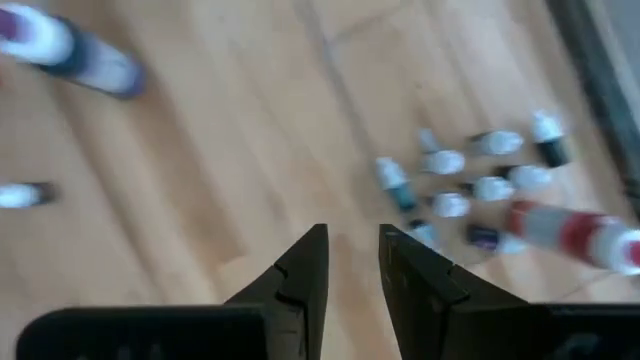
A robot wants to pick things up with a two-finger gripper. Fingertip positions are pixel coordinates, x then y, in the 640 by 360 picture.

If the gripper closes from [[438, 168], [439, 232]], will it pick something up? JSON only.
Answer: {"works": false, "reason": "blocked"}

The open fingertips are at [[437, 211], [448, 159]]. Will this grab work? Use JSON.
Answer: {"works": false, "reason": "blocked"}

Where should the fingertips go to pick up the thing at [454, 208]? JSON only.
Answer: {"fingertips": [[427, 222], [448, 182]]}

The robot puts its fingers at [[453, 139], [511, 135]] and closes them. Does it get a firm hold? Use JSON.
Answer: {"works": true}

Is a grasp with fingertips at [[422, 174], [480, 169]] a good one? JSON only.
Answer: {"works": false, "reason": "finger_hits_object"}

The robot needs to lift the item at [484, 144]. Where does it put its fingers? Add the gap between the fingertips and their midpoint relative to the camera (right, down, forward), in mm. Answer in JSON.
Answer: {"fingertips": [[480, 167], [484, 123]], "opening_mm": 36, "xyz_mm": [129, -30, 266]}

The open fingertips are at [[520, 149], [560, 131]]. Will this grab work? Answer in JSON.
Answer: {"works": true}

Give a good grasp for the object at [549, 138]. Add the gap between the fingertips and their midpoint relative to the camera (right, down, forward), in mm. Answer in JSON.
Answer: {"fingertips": [[507, 143], [563, 113]], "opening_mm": 55, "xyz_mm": [178, -45, 273]}

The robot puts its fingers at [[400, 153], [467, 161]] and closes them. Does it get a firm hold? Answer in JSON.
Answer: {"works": true}

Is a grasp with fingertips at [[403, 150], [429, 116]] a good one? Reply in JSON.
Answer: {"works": false, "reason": "misses"}

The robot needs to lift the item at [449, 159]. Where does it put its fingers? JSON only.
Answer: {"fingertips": [[404, 185], [462, 144]]}

